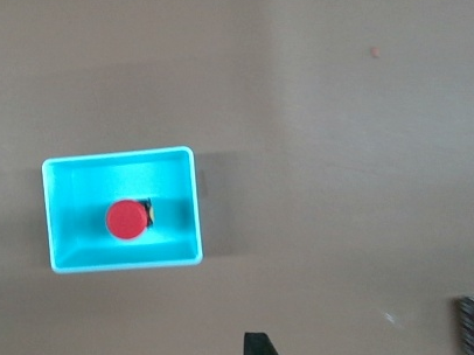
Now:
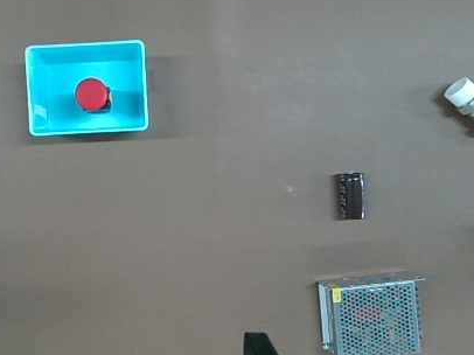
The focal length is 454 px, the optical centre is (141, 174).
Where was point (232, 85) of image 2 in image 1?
[308, 186]
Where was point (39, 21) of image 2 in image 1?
[62, 115]
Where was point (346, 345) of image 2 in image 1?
out of view
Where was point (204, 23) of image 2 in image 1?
[268, 109]
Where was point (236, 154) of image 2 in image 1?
[316, 274]
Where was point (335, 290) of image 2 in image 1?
out of view
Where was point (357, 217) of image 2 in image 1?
out of view
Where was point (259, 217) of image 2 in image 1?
out of view
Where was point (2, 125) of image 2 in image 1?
[23, 243]
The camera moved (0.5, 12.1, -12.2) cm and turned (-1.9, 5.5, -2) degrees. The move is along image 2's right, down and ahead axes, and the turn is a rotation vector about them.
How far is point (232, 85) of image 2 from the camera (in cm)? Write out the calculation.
Match in image 1: (308, 186)
Lens distortion: small
With the camera's turn undone = (308, 186) rotated by (1.9, -5.5, 2) degrees = (260, 176)
Shift in y = 176 − 85 = 91 px
Pixels from centre = 176 − 174 = 2 px
Depth = (focal length × move down − pixels from centre × move ahead) ÷ shift = (454 × 12.1 − 2 × (-12.2)) ÷ 91 = (5493.4 − (-24.4)) ÷ 91 = 5517.8 ÷ 91 = 60.6 cm
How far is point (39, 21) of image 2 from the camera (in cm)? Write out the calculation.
Match in image 1: (62, 115)
Lens distortion: small
With the camera's turn undone = (62, 115) rotated by (1.9, -5.5, 2) degrees = (18, 95)
Shift in y = 95 − 21 = 74 px
Pixels from centre = 95 − 174 = -79 px
Depth = (focal length × move down − pixels from centre × move ahead) ÷ shift = (454 × 12.1 − (-79) × (-12.2)) ÷ 74 = (5493.4 − 963.8) ÷ 74 = 4529.6 ÷ 74 = 61.2 cm
